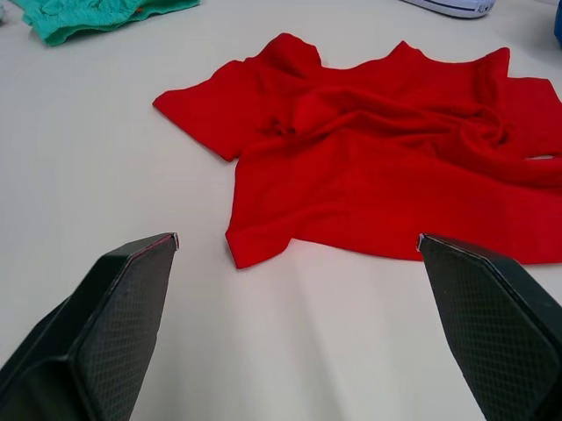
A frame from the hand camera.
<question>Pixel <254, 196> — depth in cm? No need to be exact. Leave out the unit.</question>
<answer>24</answer>
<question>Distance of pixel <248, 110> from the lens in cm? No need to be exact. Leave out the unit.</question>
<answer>31</answer>
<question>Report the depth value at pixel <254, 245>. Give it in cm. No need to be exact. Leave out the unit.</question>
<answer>21</answer>
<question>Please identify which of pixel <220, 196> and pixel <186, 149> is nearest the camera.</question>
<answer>pixel <220, 196></answer>
